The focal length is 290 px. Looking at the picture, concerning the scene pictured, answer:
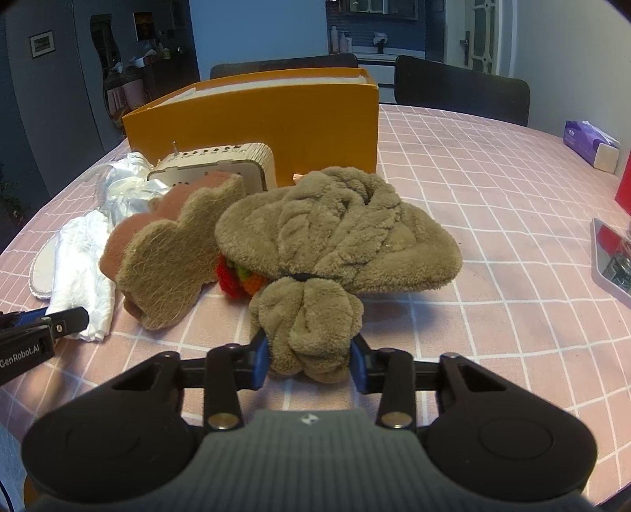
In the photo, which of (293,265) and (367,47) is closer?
(293,265)

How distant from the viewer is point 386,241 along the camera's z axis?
140 mm

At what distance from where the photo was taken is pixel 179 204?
17.7cm

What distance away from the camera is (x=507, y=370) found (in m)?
0.152

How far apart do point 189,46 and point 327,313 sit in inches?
167.58

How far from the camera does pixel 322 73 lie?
398 mm

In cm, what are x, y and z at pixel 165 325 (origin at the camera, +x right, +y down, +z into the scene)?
(-10.1, 3.9, 18.5)

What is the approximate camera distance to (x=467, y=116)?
58.7 centimetres

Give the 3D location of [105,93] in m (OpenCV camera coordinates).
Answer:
(-2.001, -1.706, 1.970)

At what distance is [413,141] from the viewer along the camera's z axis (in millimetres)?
433

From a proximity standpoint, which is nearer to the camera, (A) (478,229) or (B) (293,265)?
(B) (293,265)

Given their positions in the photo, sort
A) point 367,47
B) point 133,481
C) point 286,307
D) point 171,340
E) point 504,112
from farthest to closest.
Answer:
point 367,47
point 504,112
point 171,340
point 286,307
point 133,481

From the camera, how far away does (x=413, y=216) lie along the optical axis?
0.147 m

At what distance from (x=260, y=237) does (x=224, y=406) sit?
9.9 cm

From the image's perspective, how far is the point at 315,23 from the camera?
1.410 meters

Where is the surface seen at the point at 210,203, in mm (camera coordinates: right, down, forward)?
(-67, -43, 186)

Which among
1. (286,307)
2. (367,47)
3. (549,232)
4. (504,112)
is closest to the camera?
(286,307)

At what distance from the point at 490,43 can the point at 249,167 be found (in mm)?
1740

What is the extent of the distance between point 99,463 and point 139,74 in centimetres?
334.6

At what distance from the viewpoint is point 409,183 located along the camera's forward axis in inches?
12.84

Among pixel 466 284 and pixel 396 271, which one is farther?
pixel 466 284

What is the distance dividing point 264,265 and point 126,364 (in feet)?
0.431

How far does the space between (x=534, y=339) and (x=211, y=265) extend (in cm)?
24.4
